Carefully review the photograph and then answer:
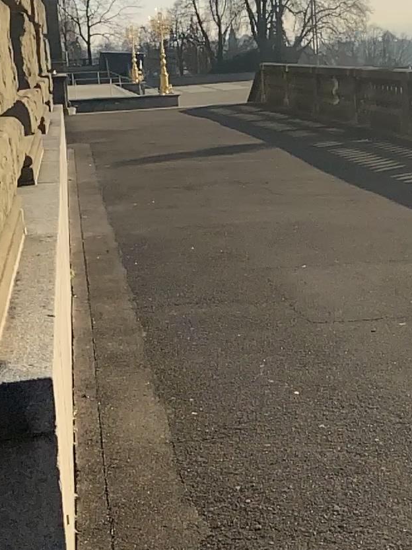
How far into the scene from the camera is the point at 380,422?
4.05m

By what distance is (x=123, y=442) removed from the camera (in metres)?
4.09

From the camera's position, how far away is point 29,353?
2.73 m

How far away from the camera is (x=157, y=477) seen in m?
3.77

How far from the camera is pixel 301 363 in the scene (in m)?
4.68

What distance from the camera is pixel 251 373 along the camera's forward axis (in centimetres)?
459
